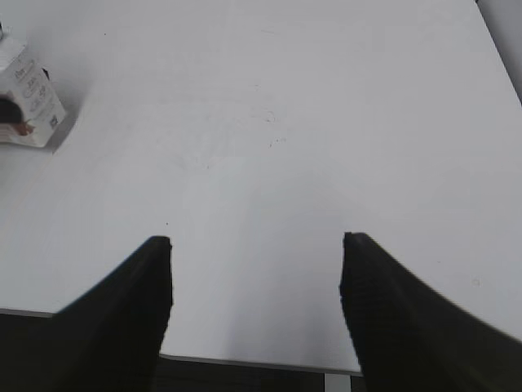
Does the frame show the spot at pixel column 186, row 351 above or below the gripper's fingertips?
Below.
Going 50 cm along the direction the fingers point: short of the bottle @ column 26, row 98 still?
No.
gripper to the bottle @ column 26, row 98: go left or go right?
Left.
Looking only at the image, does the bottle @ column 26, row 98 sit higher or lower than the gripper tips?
Higher.
